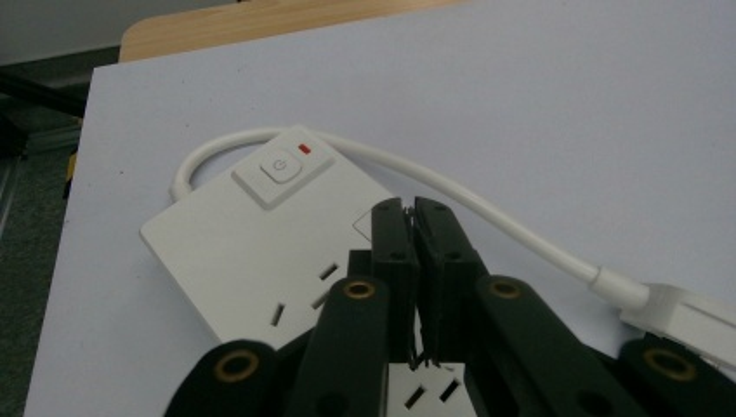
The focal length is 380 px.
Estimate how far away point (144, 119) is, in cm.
22.1
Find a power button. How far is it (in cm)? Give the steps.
Location: (280, 164)
Opposite edges: (270, 176), (291, 155)
Size in pixels = sqrt((291 - 270)^2 + (176 - 155)^2) = 30 px
Actual size ≈ 1.3 cm
Depth = focal length * actual size / size in pixels = 380 * 1.3 / 30 = 16.5 cm
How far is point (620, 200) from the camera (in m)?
0.19
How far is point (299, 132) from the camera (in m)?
0.18
